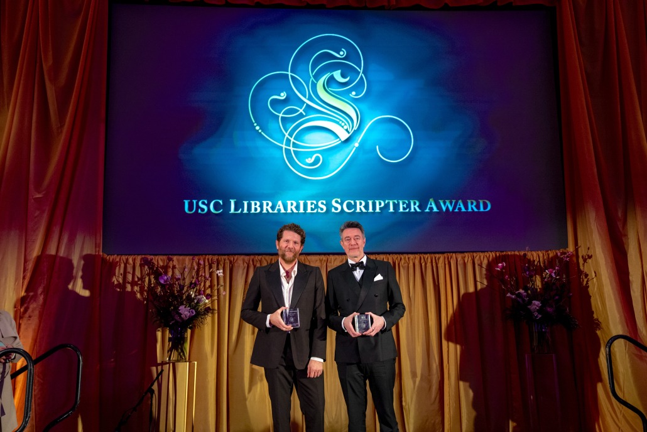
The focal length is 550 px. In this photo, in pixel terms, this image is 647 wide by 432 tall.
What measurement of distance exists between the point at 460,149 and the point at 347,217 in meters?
1.45

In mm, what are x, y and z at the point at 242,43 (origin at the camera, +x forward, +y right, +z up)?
(6070, -892, 1891)

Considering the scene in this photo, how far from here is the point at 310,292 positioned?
399cm

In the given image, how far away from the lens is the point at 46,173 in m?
5.48

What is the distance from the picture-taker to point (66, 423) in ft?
16.6

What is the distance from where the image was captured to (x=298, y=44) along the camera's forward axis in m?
6.12

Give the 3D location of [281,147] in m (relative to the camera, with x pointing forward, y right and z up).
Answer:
(5.90, -0.45, 0.73)

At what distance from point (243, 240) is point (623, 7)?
16.1 ft

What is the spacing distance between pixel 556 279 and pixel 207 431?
363 cm

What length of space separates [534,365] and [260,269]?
2797 millimetres

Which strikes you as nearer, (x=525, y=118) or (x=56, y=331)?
(x=56, y=331)

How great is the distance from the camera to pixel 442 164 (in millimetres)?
5938

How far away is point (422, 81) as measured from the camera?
240 inches

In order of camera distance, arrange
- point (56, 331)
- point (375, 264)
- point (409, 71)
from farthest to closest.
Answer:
point (409, 71), point (56, 331), point (375, 264)

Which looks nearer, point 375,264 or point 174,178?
point 375,264

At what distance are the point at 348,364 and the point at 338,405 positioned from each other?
1617 mm

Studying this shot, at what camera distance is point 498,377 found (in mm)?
5441

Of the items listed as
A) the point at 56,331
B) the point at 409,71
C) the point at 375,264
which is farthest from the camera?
the point at 409,71

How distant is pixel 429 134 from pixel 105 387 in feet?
13.6

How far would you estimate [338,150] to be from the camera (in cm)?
591

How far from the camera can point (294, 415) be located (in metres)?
5.28

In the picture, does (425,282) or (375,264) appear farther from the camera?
(425,282)

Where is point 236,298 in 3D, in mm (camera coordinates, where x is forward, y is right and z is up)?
(5488, -863, -819)
